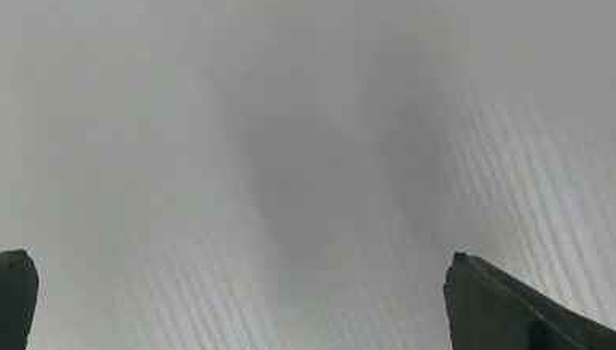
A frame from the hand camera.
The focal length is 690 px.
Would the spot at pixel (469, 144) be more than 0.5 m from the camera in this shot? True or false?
false

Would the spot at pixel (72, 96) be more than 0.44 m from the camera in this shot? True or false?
false

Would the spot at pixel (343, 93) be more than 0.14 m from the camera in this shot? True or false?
true

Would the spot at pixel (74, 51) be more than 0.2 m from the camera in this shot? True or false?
true

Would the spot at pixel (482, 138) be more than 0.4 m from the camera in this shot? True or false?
false

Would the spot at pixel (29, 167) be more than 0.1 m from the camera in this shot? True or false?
true

